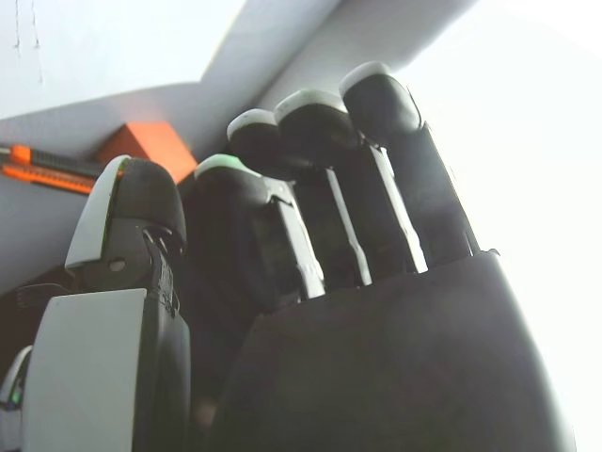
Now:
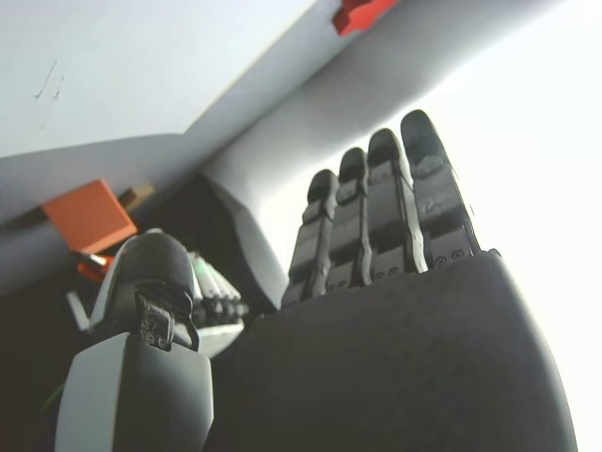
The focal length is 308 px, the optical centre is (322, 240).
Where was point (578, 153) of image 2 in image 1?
out of view
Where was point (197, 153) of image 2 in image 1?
[228, 105]
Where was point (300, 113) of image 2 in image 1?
[331, 48]
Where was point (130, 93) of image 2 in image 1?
[119, 37]
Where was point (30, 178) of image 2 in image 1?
[58, 137]
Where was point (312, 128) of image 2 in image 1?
[346, 65]
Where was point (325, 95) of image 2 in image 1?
[358, 23]
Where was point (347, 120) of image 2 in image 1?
[384, 50]
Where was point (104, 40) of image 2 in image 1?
out of view
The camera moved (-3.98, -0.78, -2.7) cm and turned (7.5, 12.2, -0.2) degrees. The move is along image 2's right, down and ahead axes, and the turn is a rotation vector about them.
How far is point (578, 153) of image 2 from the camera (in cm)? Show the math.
Match in image 1: out of view, so can't triangulate
Depth ≈ 32.8 cm
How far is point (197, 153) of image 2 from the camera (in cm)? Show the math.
Match in image 1: (228, 105)
Lens distortion: small
Without the rotation = (228, 105) rotated by (-7.5, -12.2, 0.2) degrees = (157, 140)
Parallax in x = 157 − 197 = -40 px
Pixels from centre = 157 − 322 = -165 px
Depth = (focal length × move right − pixels from centre × move ahead) ÷ parallax = (308 × (-3.98) − (-165) × (-2.7)) ÷ (-40) = (-1225.84 − 445.5) ÷ (-40) = -1671.34 ÷ (-40) = 41.8 cm
